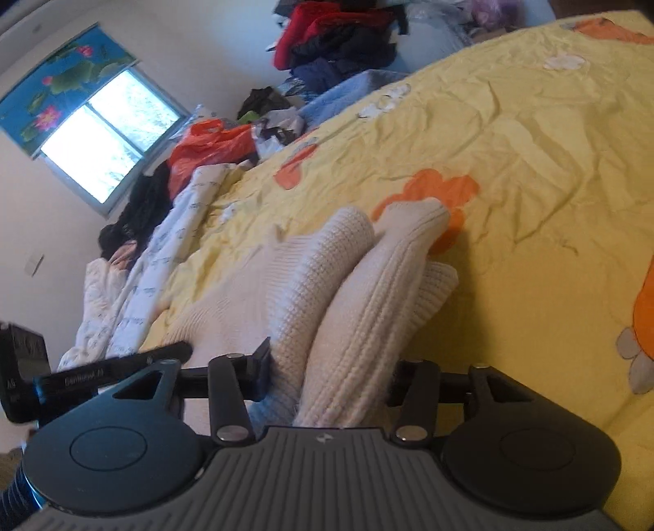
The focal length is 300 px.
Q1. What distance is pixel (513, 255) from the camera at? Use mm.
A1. 155 millimeters

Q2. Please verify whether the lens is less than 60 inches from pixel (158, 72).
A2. no

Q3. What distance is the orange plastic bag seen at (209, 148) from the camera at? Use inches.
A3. 34.5 inches

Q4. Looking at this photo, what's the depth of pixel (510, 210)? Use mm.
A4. 172 millimeters

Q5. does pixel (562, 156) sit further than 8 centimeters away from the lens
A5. yes

